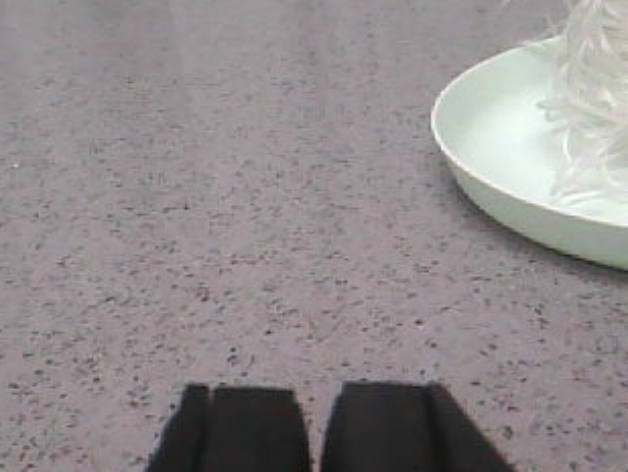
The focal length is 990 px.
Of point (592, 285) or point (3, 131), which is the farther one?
point (3, 131)

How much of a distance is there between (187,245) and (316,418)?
105mm

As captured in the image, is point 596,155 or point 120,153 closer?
point 596,155

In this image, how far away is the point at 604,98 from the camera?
328 mm

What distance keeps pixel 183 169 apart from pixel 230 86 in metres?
0.093

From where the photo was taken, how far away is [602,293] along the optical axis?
27.4cm

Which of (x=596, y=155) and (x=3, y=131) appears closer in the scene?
(x=596, y=155)

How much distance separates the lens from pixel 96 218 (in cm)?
34.9

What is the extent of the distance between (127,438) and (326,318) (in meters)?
0.066

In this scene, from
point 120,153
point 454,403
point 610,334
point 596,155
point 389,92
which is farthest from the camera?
point 389,92

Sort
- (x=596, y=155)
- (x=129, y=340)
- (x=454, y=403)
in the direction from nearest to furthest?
(x=454, y=403) → (x=129, y=340) → (x=596, y=155)

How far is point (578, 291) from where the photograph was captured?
27.6cm

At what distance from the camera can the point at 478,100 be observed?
1.237ft

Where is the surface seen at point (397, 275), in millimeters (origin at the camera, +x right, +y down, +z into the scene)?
(25, 12, 293)

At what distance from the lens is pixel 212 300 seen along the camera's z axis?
11.46 inches

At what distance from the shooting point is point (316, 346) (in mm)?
264

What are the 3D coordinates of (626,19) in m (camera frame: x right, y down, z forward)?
(0.103, -0.071, 0.327)

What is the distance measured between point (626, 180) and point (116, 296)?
6.62 inches

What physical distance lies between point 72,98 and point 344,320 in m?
0.244

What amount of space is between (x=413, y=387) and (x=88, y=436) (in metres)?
0.143

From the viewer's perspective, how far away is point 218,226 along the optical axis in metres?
0.333

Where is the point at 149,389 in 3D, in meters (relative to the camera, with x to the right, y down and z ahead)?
(-0.042, 0.039, 0.256)

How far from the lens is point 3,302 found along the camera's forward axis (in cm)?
30.4
